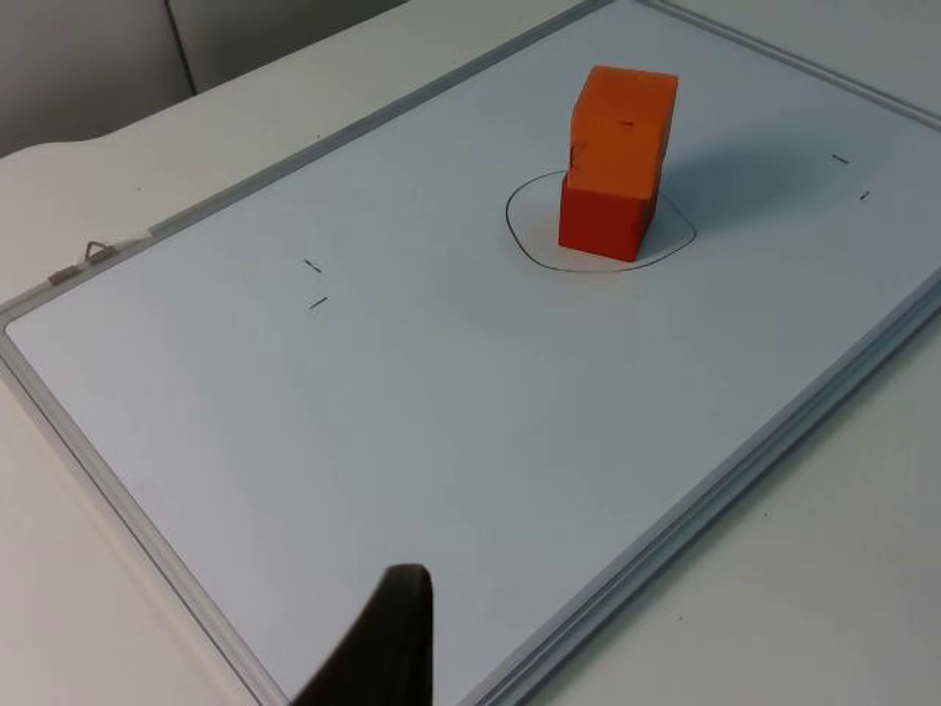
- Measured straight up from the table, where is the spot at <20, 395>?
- It's 0.0 cm up.
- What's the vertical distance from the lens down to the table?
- The camera is at 39.2 cm.
